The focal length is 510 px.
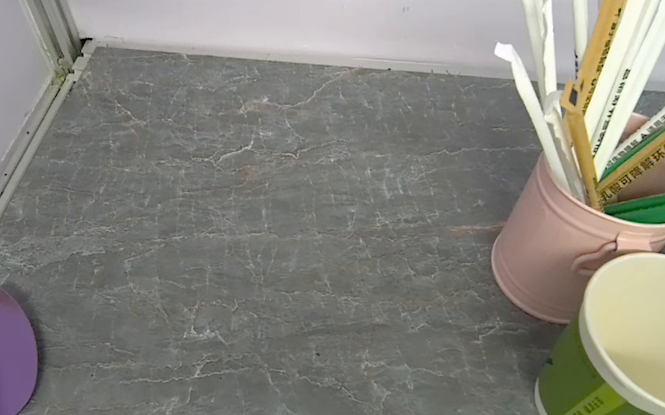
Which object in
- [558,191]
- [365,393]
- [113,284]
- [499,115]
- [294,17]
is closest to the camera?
[558,191]

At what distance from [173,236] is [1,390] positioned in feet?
0.578

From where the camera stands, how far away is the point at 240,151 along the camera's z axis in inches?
19.86

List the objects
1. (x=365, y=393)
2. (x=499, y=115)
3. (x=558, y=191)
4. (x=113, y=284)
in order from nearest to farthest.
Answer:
(x=558, y=191), (x=365, y=393), (x=113, y=284), (x=499, y=115)

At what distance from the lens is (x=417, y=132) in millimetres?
531

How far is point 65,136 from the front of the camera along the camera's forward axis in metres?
0.508

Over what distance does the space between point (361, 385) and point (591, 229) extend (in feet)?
0.575

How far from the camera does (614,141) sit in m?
0.370

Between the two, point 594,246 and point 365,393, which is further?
point 365,393

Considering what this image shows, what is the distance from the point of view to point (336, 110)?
0.545 m

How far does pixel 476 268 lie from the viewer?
44.0cm

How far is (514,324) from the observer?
41.1cm

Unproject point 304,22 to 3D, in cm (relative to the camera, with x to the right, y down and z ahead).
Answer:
(-3.6, -18.9, 59.6)

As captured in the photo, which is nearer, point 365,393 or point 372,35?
point 365,393

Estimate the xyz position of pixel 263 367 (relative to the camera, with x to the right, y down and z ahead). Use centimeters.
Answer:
(-5.3, 11.3, 37.5)

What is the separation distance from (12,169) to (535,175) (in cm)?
50.1

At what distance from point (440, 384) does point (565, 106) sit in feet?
0.631

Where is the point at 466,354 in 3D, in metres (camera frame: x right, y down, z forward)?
(0.096, 0.104, 0.393)

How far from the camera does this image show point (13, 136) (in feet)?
1.808

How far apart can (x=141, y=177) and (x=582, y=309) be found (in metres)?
0.375

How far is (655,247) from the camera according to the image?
340mm

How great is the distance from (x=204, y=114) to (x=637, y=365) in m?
0.418
